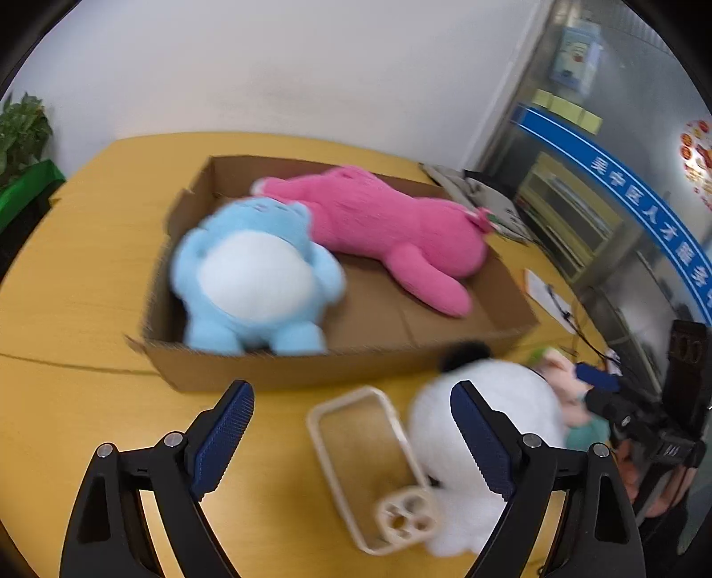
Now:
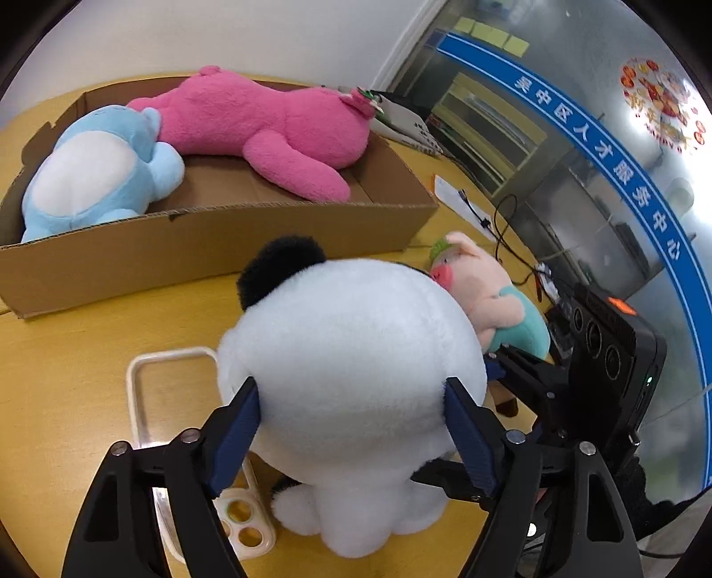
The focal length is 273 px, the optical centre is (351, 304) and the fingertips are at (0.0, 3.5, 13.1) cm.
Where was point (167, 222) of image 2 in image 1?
[374, 355]
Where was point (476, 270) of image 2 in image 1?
[561, 382]
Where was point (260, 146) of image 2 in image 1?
[404, 260]
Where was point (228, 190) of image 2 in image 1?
[376, 298]
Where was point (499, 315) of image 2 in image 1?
[573, 418]
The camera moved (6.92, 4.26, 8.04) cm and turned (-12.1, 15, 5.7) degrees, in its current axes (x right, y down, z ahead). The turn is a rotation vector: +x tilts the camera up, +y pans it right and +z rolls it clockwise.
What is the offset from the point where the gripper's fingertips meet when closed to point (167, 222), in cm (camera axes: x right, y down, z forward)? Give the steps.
Match in image 1: (374, 355)
Lens distortion: too large to triangulate
Depth ≈ 14.0 cm
Right of the camera ≈ -11.8 cm
Down from the camera ≈ -5.2 cm
From the fingertips = (right, down, depth) - fingertips = (-11.8, -5.2, 14.0) - (0.0, 3.5, 13.1) = (-11.8, -8.7, 0.9) cm
Would closing now pinch that exact spot? no
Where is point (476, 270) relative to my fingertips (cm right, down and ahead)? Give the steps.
Match in image 1: (561, 382)
Lens distortion: too large to triangulate
Depth ≈ 25.5 cm
Right of the camera ≈ 12.7 cm
Down from the camera ≈ -3.4 cm
From the fingertips = (right, down, depth) - fingertips = (12.7, -3.4, 25.5) - (0.0, 3.5, 13.1) = (12.7, -6.9, 12.4) cm
Would closing now pinch that exact spot? no
